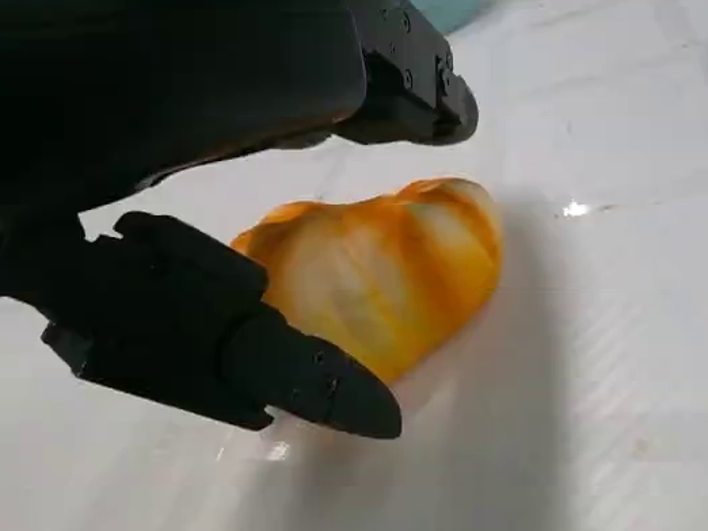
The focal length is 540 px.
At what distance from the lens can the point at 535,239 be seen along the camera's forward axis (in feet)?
0.65

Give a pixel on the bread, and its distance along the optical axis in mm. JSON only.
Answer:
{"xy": [388, 263], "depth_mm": 156}

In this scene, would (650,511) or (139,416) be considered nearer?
(650,511)

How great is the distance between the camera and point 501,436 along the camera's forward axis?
5.80 inches

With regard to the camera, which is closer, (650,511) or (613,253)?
(650,511)

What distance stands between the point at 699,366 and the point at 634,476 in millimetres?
36

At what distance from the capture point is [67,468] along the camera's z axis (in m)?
0.22

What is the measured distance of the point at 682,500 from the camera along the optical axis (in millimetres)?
117

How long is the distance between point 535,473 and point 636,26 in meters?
0.26

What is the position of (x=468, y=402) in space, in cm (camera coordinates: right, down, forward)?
(3.4, 4.1, 16.0)

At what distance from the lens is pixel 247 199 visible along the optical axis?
12.95 inches

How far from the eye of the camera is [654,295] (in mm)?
157

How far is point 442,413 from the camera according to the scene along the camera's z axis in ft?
0.53

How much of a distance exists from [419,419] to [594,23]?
26.6 centimetres

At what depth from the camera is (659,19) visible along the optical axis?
0.902 ft

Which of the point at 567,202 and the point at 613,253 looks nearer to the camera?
the point at 613,253

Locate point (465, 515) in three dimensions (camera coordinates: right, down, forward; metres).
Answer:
(0.029, 0.064, 0.136)

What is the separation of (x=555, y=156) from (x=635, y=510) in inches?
5.99
